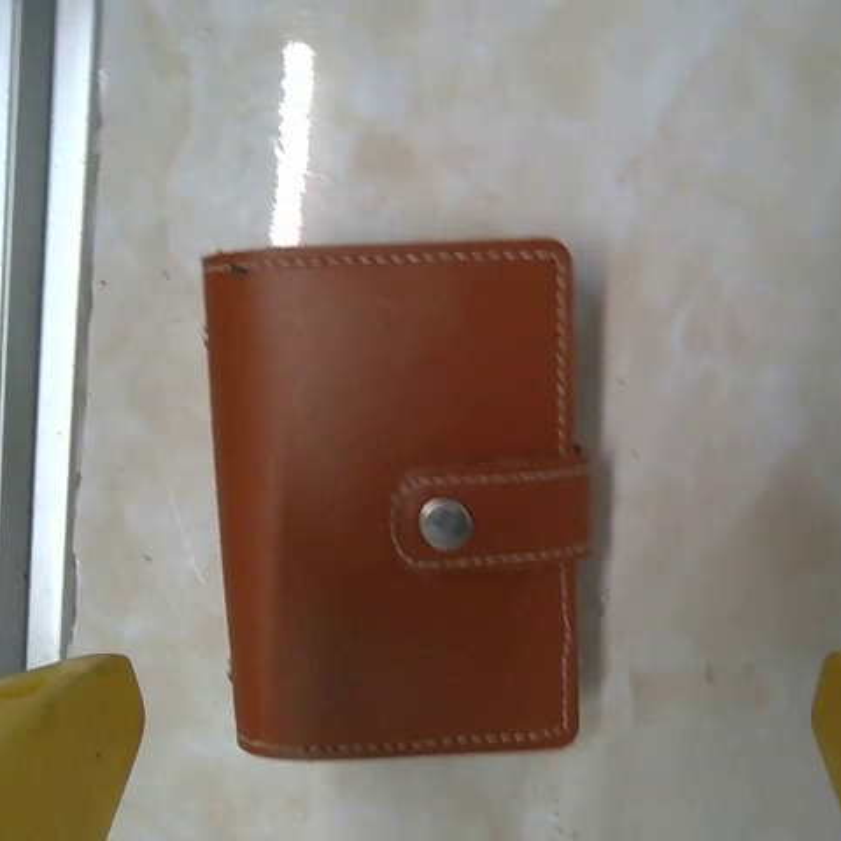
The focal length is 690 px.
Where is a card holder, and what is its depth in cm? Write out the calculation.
Pixel: (396, 500)
Edge pixels: (388, 246), (418, 753)
Size in the image = √((418 - 388)² + (753 - 246)²) = 508 px
True size ≈ 10.1 cm
Distance from the camera = focal length × true size / size in the image = 690 × 10.1 / 508 = 13.7 cm
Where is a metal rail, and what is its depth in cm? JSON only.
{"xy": [20, 351], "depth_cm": 15.7}
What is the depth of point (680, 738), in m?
0.159
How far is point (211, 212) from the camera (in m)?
0.152
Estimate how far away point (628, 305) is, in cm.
14.9
